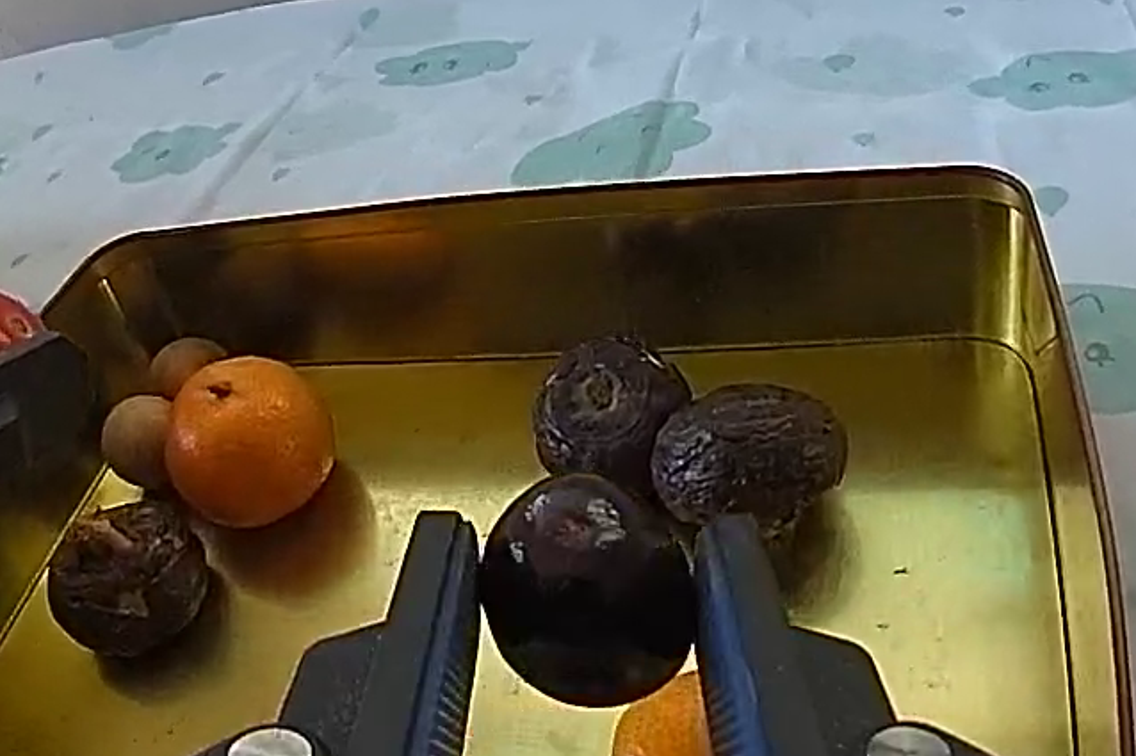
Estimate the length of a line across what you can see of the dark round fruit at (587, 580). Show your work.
Real size ≈ 2.6 cm
Edge pixels: (587, 475), (587, 705)
Apparent size = 705 − 475 = 230 px
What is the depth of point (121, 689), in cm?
22.0
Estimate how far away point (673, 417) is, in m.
0.23
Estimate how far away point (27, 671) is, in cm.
22.8
